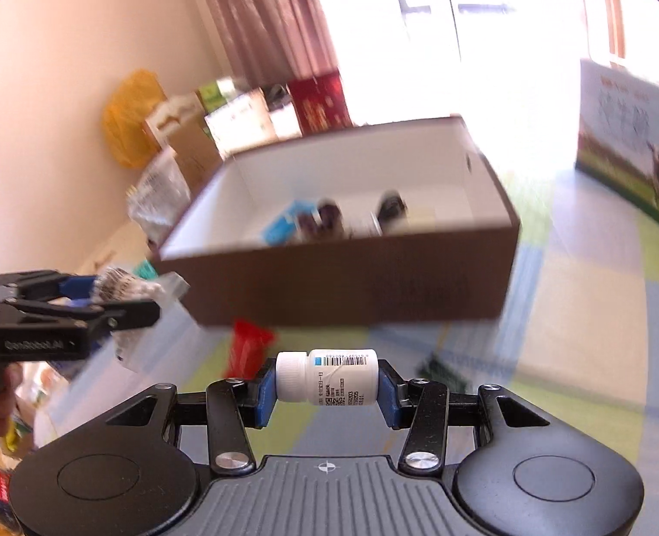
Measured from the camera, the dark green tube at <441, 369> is 261 mm away.
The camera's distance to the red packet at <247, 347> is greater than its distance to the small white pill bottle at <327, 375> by 178 mm.
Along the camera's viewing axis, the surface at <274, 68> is 1571 mm out.
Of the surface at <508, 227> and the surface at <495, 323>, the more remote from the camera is the surface at <495, 323>.
